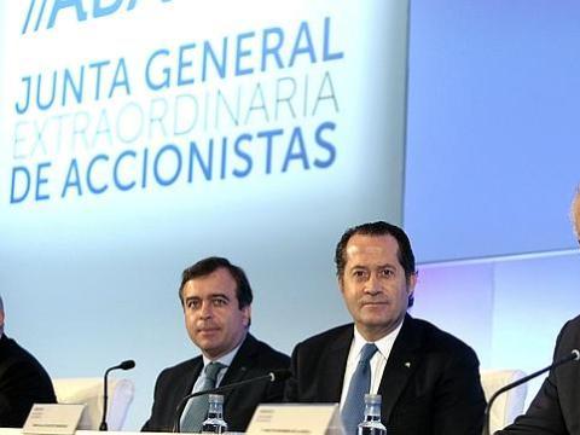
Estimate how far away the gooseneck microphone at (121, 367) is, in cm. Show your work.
Edges: (130, 359), (99, 430)
Actual size across the line of sight ≈ 24.6 cm
Size in the image = √((130 − 99)² + (430 − 359)²) = 77 px
Focal length ≈ 2280 px
Depth = focal length × actual size / size in the image = 2280 × 24.6 / 77 = 728.4 cm
